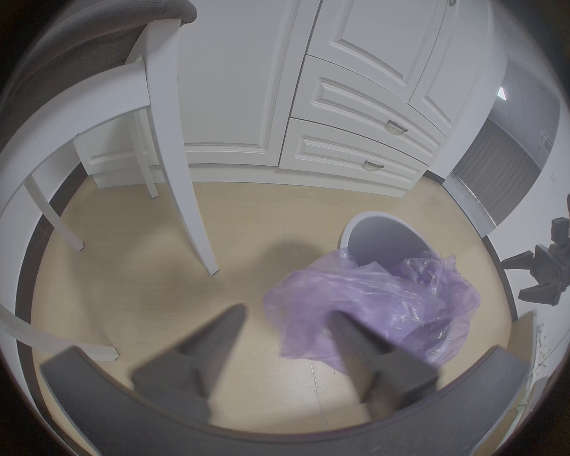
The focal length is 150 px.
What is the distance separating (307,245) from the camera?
17.96 inches

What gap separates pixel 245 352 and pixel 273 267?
0.210m

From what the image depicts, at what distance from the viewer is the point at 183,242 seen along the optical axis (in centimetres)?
37.4

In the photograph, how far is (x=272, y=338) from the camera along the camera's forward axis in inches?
11.29

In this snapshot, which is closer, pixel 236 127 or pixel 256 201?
pixel 236 127

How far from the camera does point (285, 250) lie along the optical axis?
0.431m

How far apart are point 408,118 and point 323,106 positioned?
353 mm

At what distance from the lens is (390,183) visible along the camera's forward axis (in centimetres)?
67.9

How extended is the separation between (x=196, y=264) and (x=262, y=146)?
39.9 cm

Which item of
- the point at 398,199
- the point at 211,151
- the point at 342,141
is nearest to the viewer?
the point at 211,151

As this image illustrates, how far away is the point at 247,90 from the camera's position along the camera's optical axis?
1.022 ft

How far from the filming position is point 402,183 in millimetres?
689

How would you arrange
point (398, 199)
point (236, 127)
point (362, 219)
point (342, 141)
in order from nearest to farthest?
point (362, 219)
point (236, 127)
point (342, 141)
point (398, 199)

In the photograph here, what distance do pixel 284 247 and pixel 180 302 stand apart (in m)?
0.299

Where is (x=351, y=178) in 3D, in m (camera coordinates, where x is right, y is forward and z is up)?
(0.294, 0.634, 0.224)

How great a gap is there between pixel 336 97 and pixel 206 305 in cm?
64.3

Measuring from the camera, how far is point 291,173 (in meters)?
0.571

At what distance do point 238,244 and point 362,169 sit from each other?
0.572 metres

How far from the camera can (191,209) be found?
183 mm

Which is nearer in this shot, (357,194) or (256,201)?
(256,201)

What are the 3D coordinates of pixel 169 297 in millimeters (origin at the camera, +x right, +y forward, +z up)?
(-263, 283, -157)

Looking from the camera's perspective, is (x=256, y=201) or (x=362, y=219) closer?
(x=362, y=219)

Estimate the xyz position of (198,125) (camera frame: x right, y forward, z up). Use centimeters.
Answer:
(-25.0, 35.7, 29.9)
